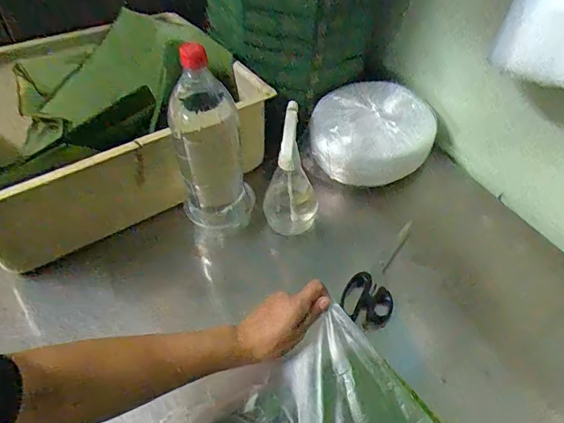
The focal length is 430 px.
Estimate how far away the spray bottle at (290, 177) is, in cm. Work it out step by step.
Edge pixels: (286, 106), (311, 228)
Actual span ≈ 19.5 cm
Span in the image = sqrt((311 - 286)^2 + (228 - 106)^2) = 125 px
Depth = focal length * actual span / span in the image = 430 * 19.5 / 125 = 67.1 cm
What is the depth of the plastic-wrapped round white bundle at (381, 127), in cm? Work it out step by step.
Edge pixels: (309, 131), (437, 131)
Actual span ≈ 24.4 cm
Span in the image = 437 - 309 = 128 px
Depth = focal length * actual span / span in the image = 430 * 24.4 / 128 = 82.0 cm
